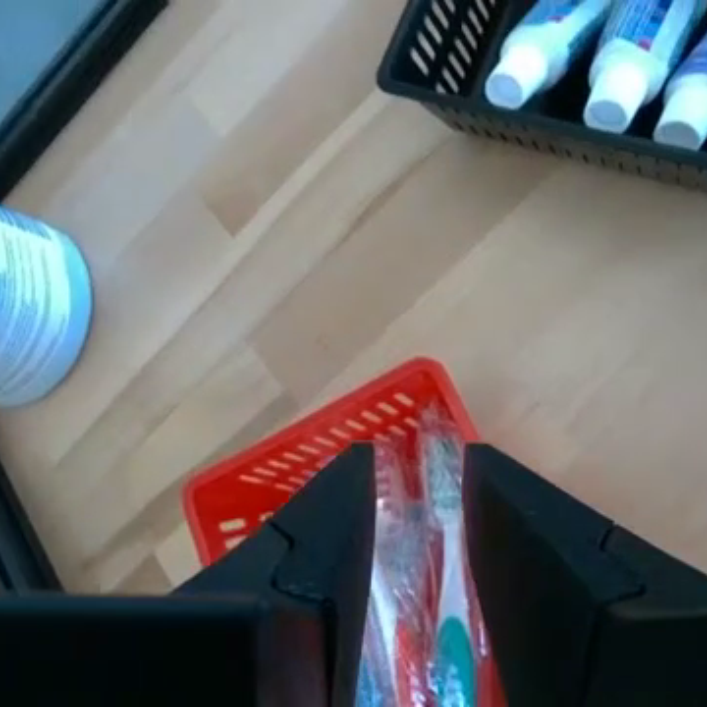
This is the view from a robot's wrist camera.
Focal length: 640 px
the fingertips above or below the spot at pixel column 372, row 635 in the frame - above
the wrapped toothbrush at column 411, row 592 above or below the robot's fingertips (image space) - below
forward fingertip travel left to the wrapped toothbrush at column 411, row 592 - 3 inches
